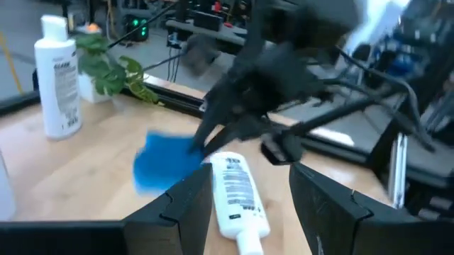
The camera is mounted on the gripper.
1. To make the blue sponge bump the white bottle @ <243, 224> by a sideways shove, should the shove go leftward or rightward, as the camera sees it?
rightward
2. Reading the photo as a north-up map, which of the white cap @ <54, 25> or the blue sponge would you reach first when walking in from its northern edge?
the white cap
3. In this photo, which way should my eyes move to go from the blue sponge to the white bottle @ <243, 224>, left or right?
right
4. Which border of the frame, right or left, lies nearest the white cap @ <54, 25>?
left
